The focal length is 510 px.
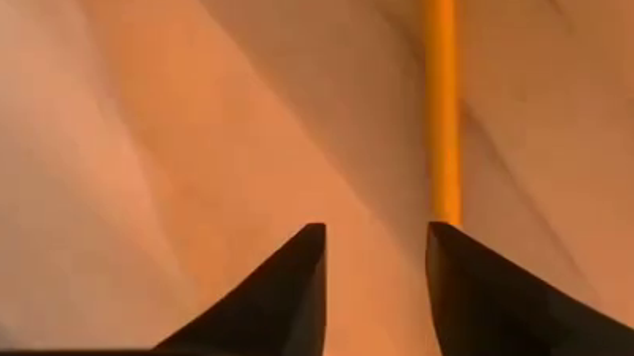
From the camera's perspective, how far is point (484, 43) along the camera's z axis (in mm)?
129

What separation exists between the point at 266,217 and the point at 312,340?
0.092 meters

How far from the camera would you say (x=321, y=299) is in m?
0.089

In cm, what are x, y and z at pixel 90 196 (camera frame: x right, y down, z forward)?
(-7.8, 0.6, 17.9)

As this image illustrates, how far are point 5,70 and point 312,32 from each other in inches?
3.93

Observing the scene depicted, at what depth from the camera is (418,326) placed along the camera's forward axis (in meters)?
0.179

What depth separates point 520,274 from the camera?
0.263ft

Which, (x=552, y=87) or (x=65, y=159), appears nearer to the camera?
(x=552, y=87)

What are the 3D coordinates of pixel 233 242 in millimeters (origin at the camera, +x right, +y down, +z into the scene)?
(-28, 22, 177)

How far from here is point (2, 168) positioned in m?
0.181

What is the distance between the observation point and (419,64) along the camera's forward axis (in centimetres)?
13.5

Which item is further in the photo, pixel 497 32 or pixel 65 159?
pixel 65 159

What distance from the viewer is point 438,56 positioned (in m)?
0.131

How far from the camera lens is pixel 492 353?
0.238 feet

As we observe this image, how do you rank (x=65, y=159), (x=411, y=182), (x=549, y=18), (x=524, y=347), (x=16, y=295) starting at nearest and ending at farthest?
(x=524, y=347), (x=549, y=18), (x=411, y=182), (x=65, y=159), (x=16, y=295)

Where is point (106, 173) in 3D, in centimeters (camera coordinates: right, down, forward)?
(-7.0, -0.2, 17.3)

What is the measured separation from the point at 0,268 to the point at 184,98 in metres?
0.116

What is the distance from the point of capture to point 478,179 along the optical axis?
0.486 feet

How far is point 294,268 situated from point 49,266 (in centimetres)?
15.5

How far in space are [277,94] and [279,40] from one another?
0.052 feet

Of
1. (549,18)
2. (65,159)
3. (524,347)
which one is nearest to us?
(524,347)

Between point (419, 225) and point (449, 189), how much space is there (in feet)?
0.055

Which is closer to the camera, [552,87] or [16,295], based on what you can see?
[552,87]
